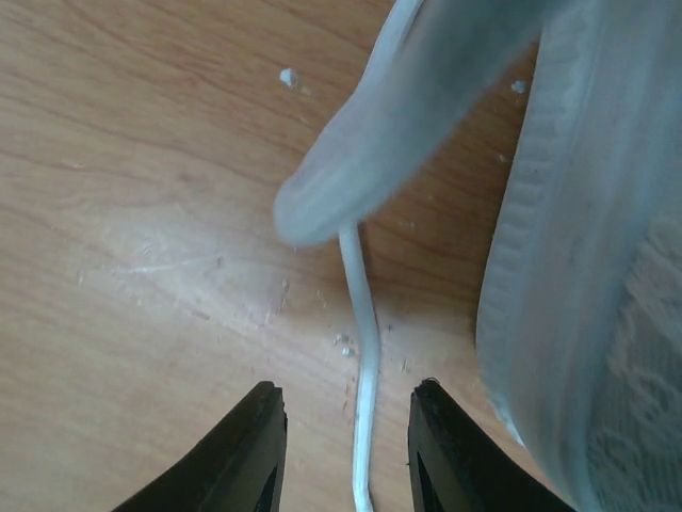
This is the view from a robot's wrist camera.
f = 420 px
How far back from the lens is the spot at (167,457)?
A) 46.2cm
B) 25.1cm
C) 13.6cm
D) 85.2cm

C

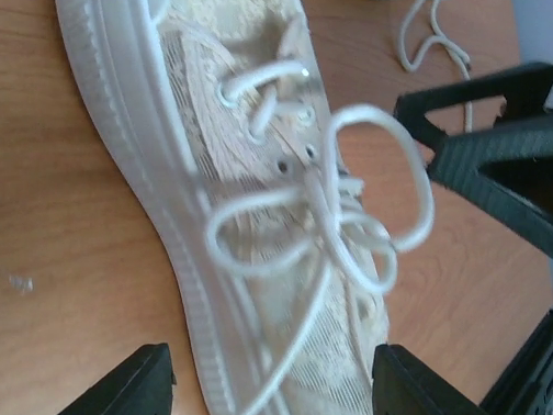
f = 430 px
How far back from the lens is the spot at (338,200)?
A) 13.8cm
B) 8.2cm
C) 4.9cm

A

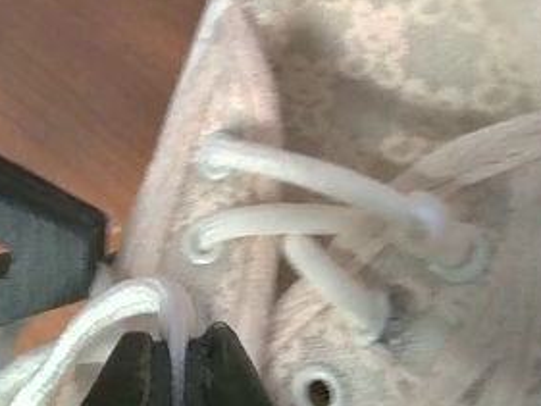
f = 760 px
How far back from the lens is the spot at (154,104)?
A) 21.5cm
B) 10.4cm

A

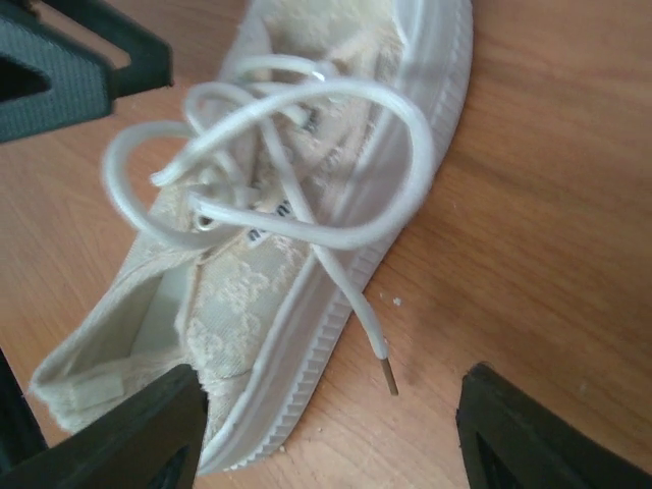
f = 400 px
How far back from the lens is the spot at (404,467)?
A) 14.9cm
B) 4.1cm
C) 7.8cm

A

